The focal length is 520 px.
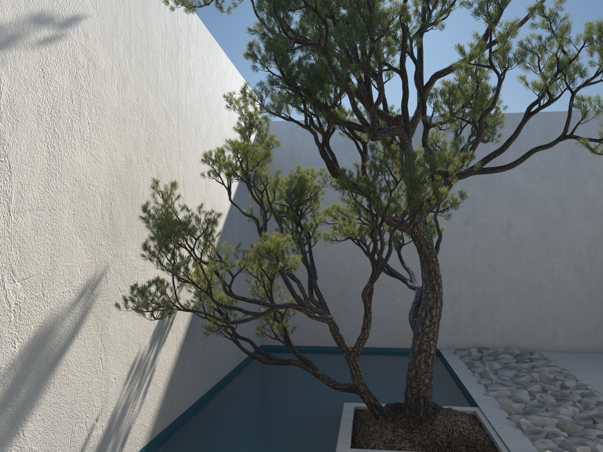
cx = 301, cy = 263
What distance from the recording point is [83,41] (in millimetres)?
2441

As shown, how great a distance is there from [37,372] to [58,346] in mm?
159

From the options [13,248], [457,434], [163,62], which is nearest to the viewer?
[13,248]

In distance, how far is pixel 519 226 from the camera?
6.03m

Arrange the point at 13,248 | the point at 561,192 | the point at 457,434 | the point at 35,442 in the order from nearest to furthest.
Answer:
the point at 13,248 < the point at 35,442 < the point at 457,434 < the point at 561,192

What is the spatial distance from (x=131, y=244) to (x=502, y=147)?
204 cm

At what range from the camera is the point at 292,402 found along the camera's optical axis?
4.18 m

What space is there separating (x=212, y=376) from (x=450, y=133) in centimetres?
389

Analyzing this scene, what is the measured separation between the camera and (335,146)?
20.6 ft

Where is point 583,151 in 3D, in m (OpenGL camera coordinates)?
(3.20, 1.28, -5.92)

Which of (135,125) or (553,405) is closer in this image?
(135,125)

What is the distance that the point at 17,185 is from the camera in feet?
6.51

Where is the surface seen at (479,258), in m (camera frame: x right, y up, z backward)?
(2.08, 0.06, -6.10)

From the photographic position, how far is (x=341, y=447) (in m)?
3.11

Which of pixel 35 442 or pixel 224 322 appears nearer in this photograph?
pixel 35 442

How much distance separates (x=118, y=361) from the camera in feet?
9.13

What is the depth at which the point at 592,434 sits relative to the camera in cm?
328

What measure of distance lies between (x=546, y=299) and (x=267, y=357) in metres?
3.90

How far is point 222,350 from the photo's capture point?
4.75m

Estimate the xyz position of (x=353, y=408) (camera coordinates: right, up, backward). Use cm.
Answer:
(38, -108, -389)

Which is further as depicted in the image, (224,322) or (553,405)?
(553,405)

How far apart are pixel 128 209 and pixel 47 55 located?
928 mm

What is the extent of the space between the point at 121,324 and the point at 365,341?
1.47 meters
